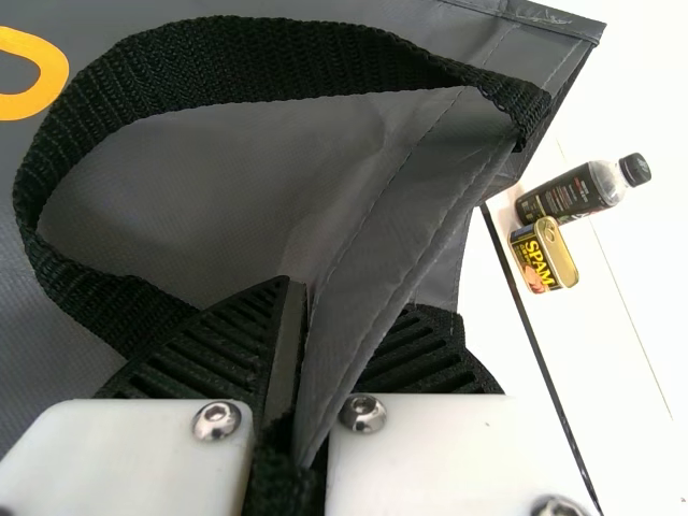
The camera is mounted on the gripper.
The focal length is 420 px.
### Looking at this photo, would you say point (629,433) is nearer to the camera than point (629,313)?
yes

### Let me know the depth of point (596,65). Answer in a sentence.
Looking through the camera, point (596,65) is about 26.6 inches away.

### Camera distance of point (593,318)? Answer in a sentence.
The distance between the camera and point (593,318) comes out to 26.0 inches.

### Range to point (631,401)? Answer in a sentence.
The picture puts point (631,401) at a depth of 25.4 inches.

### What's the range from the camera to point (568,291)? Answer in a sentence.
Along the camera's viewing axis, point (568,291) is 25.2 inches out.

